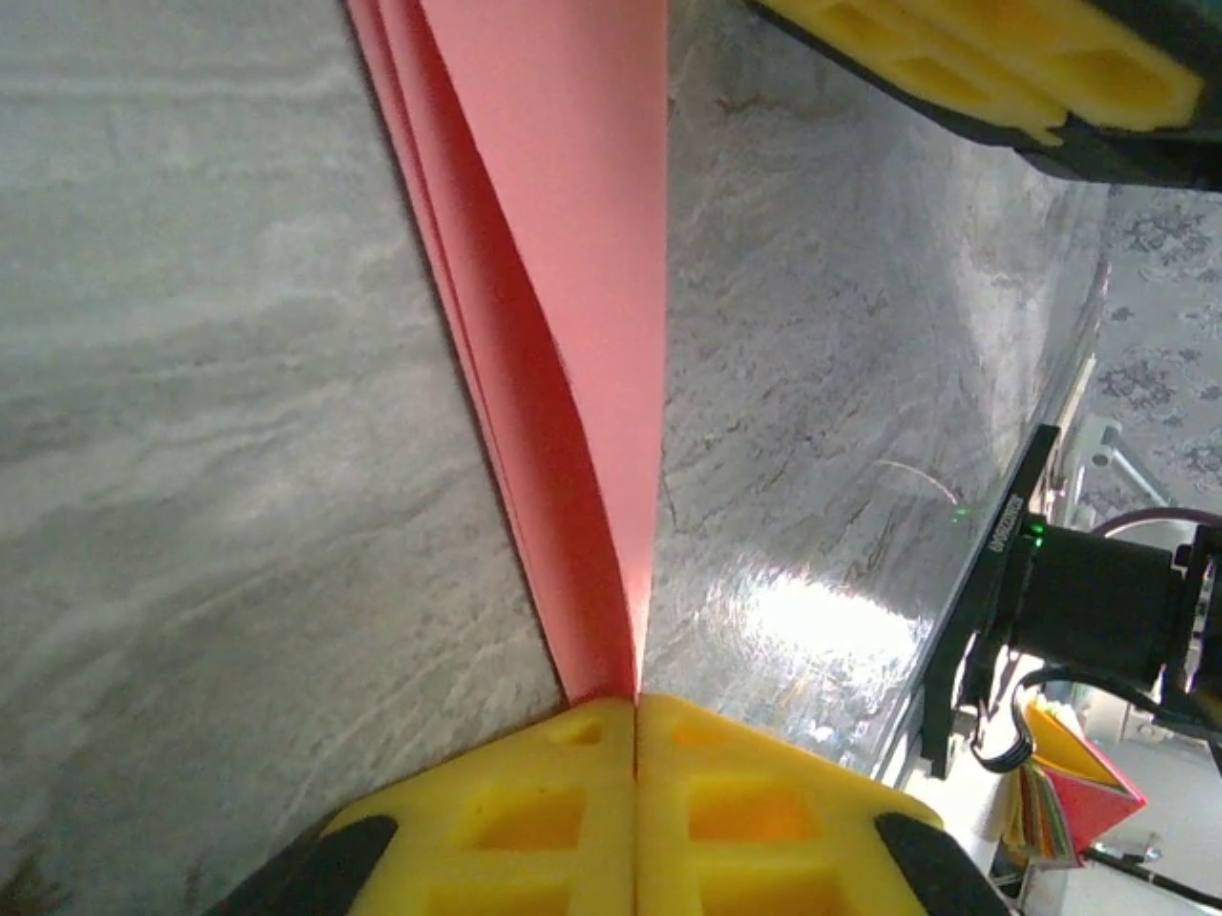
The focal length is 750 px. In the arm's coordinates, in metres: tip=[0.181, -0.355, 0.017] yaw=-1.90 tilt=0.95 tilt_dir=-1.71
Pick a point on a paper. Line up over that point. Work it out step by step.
Paper: at (524, 105)
Going straight down, the gripper lands at: (589, 721)
Gap right in the image ~ -0.012 m
Gap up in the image ~ 0.071 m
Image right, in the arm's axes = (cos(yaw), sin(yaw)) = (cos(-1.90), sin(-1.90)) = (-0.323, -0.946)
Image up, in the arm's axes = (-sin(yaw), cos(yaw)) = (0.946, -0.323)
Move = gap right * image right + gap up * image up = -0.012 * (-0.323, -0.946) + 0.071 * (0.946, -0.323) = (0.071, -0.012) m
Target = tip + move = (0.181, -0.355) + (0.071, -0.012) = (0.252, -0.367) m
Length of the move = sqrt(0.071**2 + (-0.012)**2) = 0.072 m
Already lined up (within 0.02 m)? 0.072 >= 0.02, so no
